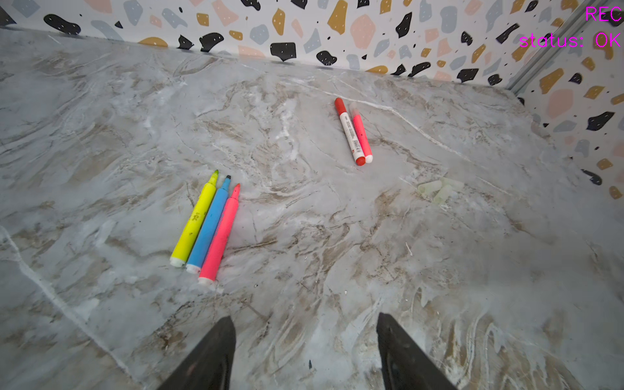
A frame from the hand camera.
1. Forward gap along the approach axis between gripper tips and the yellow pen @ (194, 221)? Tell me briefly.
Roughly 15.6 cm ahead of the tips.
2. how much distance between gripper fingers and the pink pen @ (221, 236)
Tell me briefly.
About 18.3 cm from the pink pen @ (221, 236).
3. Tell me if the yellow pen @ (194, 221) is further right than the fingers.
No
